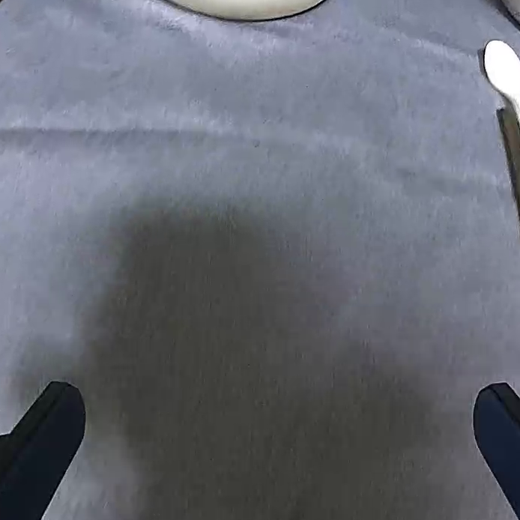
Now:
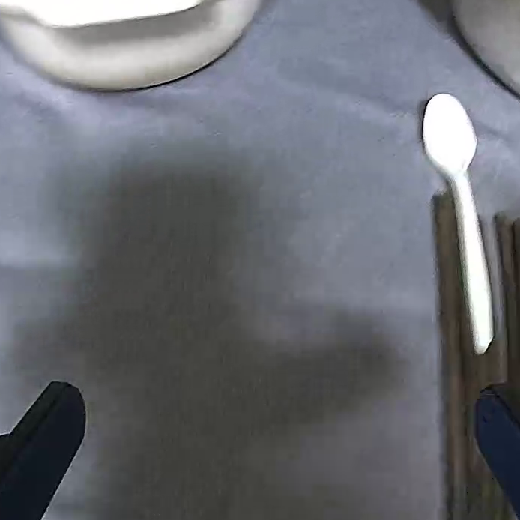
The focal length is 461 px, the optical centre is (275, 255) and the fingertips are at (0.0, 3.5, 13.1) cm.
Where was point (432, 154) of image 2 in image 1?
[493, 82]
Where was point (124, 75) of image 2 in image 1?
[251, 1]
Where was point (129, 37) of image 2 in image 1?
out of view
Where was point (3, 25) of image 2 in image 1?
out of view
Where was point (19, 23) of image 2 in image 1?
out of view
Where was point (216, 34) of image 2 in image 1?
out of view
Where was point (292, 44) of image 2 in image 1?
[374, 2]
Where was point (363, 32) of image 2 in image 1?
out of view
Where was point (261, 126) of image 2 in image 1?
[359, 50]
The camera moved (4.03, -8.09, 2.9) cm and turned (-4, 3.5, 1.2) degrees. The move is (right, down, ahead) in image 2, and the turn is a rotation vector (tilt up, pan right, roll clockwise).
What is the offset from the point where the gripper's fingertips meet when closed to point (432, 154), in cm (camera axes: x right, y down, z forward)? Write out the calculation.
Match in image 1: (493, 82)
Lens distortion: too large to triangulate
Depth by eye ≈ 23.4 cm
Right of the camera ≈ 8.4 cm
Down from the camera ≈ -5.4 cm
From the fingertips = (right, down, depth) − fingertips = (8.4, -5.4, 23.4) − (0.0, 3.5, 13.1) = (8.4, -8.9, 10.3) cm
If I closed now, would that point be between the fingertips? no
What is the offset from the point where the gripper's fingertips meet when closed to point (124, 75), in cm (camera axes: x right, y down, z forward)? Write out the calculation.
Match in image 1: (251, 1)
Lens distortion: too large to triangulate
Depth by eye ≈ 21.4 cm
Right of the camera ≈ -7.7 cm
Down from the camera ≈ -9.2 cm
From the fingertips = (right, down, depth) − fingertips = (-7.7, -9.2, 21.4) − (0.0, 3.5, 13.1) = (-7.7, -12.7, 8.3) cm
If I closed now, would that point be between the fingertips? no
